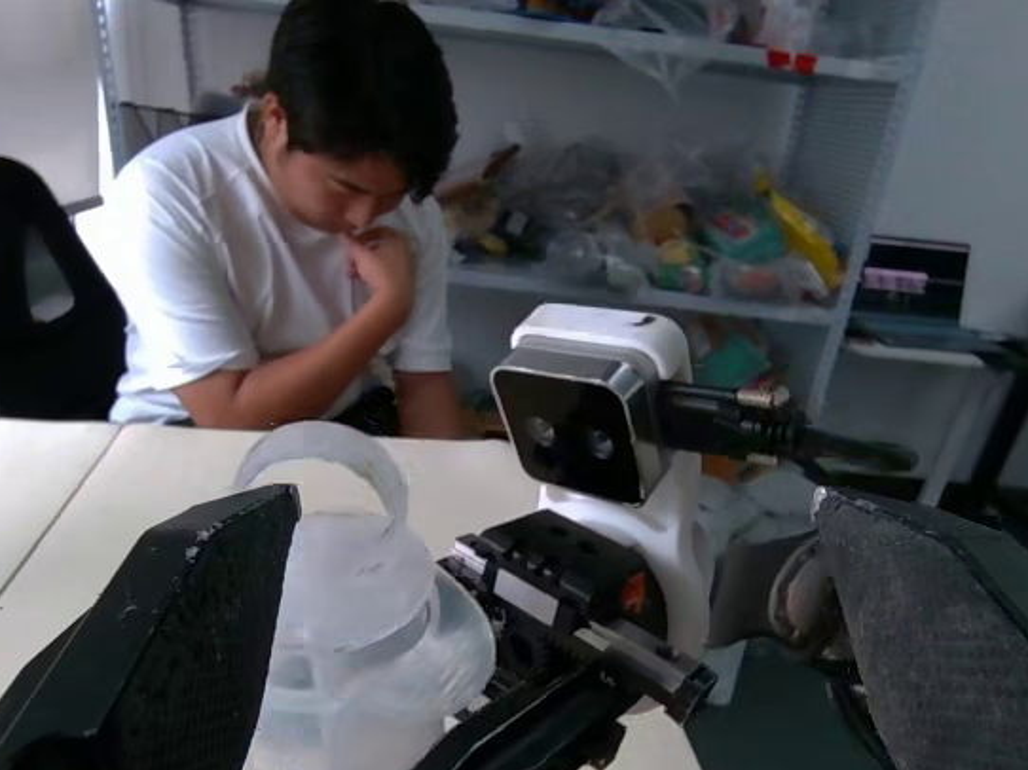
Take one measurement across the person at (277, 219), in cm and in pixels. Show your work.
Actual size ≈ 41.6 cm
Opposite edges: (112, 222), (442, 218)
Size in the image = √((442 − 112)² + (222 − 218)²) = 330 px
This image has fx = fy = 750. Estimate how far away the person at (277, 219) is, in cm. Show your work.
Depth = focal length × actual size ÷ size in the image = 750 × 41.6 ÷ 330 = 94.5 cm
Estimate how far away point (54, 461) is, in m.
0.565
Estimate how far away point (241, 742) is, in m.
0.081
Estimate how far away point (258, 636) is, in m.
0.087
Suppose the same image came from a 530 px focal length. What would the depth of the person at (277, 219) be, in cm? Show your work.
Depth = focal length × actual size ÷ size in the image = 530 × 41.6 ÷ 330 = 66.8 cm
